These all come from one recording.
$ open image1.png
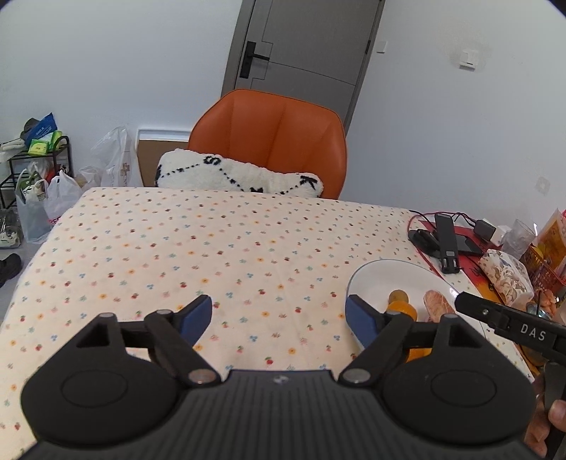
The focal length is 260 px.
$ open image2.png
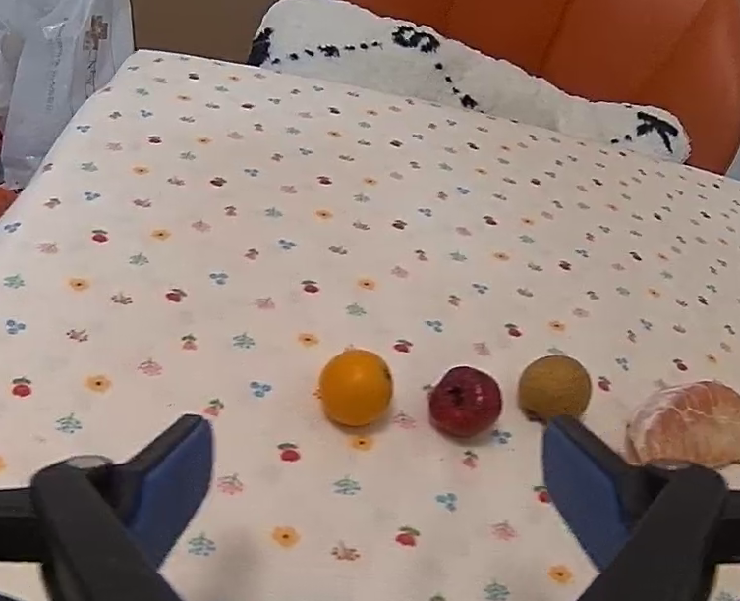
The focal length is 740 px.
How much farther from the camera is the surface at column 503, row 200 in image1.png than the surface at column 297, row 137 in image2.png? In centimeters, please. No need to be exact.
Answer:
30 cm
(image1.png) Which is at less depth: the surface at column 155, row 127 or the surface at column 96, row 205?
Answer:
the surface at column 96, row 205
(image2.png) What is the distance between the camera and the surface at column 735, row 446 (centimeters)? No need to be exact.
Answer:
approx. 28 cm
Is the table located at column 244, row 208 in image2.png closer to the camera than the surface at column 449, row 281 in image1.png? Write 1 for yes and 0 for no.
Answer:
1
